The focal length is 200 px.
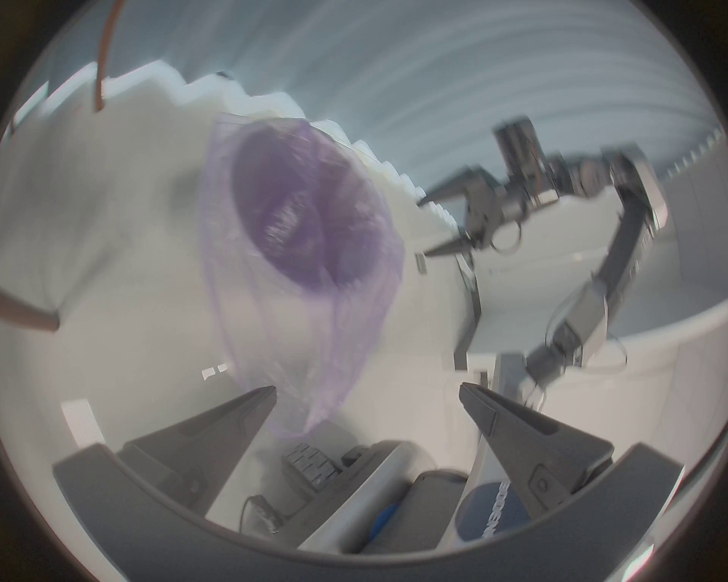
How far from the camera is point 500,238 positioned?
5.841ft

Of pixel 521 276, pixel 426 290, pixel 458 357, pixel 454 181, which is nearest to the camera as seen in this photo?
pixel 454 181

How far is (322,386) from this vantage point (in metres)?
0.444

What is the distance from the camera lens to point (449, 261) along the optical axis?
58.80 inches

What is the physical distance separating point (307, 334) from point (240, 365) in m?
0.164

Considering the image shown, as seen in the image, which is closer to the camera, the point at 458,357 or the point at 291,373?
the point at 291,373

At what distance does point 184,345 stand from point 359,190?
371 millimetres

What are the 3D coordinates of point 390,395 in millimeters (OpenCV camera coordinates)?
(95, 371, 653)

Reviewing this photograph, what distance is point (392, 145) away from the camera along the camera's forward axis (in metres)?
0.722

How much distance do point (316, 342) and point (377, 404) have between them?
32.2 cm

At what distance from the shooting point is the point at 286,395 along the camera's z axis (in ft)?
1.207

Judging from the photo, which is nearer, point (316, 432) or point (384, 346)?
point (316, 432)

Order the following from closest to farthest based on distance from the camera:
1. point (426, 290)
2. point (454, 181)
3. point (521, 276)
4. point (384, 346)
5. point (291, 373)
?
point (454, 181)
point (291, 373)
point (384, 346)
point (426, 290)
point (521, 276)

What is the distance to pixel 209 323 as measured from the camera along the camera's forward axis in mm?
284

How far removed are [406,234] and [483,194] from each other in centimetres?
77.2

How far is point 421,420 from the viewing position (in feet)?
2.678

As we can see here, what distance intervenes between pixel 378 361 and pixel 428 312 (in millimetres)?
499

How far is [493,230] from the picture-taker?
0.209 m

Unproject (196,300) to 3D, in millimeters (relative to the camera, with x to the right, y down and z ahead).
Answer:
(-284, 16, 272)

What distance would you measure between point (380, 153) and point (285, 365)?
0.879 meters

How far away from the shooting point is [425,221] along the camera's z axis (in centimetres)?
118.0

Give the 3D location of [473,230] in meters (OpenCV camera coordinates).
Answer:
(0.147, -0.082, 0.238)

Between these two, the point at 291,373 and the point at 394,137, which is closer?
the point at 291,373
